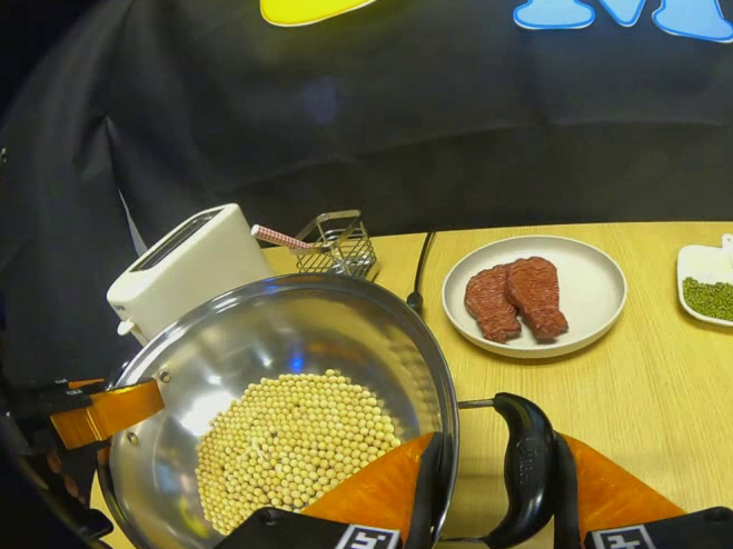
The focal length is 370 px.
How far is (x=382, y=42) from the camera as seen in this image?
440 mm

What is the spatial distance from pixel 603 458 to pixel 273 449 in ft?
0.666

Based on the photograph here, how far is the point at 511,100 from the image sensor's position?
0.429 metres

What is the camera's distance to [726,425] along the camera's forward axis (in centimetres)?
15.0

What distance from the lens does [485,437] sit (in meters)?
0.252

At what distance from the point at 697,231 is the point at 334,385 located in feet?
1.853

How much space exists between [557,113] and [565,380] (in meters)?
0.415

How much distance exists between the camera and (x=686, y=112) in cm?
31.3

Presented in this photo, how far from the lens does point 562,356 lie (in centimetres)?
29.9

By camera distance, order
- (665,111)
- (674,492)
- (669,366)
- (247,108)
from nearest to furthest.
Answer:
(674,492) < (669,366) < (665,111) < (247,108)

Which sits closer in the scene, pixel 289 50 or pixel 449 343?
pixel 449 343

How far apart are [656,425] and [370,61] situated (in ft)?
2.063

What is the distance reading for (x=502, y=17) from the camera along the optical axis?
355mm

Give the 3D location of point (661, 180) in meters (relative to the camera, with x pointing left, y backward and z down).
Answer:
(-0.436, -0.392, -0.179)

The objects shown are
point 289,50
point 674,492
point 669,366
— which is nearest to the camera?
point 674,492

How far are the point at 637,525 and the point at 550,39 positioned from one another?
0.567m

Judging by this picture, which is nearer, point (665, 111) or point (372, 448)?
point (372, 448)

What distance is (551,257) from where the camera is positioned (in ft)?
1.372

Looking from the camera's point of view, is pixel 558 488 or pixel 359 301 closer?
pixel 558 488

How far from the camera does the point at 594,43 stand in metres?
0.325

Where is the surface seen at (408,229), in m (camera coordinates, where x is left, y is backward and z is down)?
(-0.073, -0.625, -0.090)

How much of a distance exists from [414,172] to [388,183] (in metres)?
0.050

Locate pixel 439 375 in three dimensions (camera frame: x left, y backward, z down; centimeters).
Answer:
(-3.1, -15.2, 5.1)
